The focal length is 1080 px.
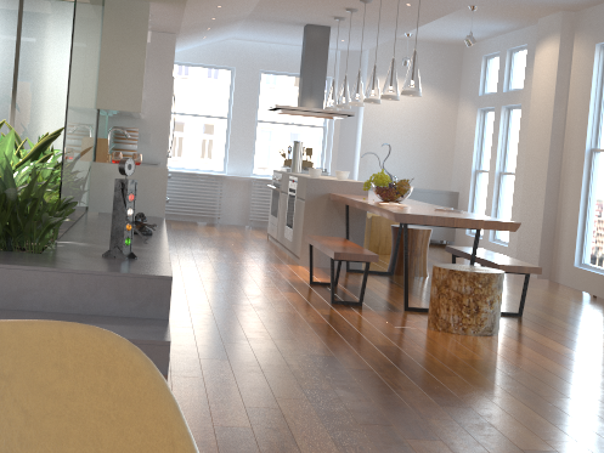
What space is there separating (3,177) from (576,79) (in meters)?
6.16

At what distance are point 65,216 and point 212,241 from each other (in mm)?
6168

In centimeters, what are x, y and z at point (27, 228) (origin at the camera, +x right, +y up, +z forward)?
(-149, -1, 587)

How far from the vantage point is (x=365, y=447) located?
3.90 m

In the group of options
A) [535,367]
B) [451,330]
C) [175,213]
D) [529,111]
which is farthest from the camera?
[175,213]

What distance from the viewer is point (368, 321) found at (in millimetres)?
6983

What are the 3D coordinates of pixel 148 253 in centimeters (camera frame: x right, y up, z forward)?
(-91, -16, 643)

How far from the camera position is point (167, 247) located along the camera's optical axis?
22.7 feet

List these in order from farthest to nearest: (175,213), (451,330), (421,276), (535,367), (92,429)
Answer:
(175,213) > (421,276) > (451,330) > (535,367) > (92,429)

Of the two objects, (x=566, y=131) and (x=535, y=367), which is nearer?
(x=535, y=367)

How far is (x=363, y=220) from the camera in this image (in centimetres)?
1016

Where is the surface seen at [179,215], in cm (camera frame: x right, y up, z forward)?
(-168, 15, 1477)

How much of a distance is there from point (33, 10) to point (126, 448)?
29.5ft

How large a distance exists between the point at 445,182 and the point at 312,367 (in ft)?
31.7

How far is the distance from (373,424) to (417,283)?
527 centimetres

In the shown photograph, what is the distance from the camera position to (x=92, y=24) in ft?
27.3

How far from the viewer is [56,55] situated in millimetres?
10088

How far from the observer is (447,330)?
22.2 ft

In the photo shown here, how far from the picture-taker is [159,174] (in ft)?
31.7

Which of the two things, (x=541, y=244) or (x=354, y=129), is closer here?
(x=541, y=244)

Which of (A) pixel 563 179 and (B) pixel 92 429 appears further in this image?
(A) pixel 563 179

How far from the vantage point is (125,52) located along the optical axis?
31.2ft

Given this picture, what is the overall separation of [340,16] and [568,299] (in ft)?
13.0
